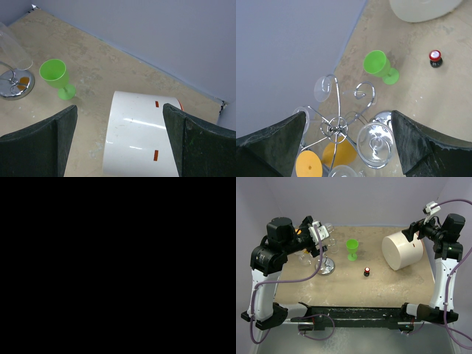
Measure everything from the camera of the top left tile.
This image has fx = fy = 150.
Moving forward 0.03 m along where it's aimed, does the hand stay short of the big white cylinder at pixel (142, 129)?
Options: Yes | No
Yes
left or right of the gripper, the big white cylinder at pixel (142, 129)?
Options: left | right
right
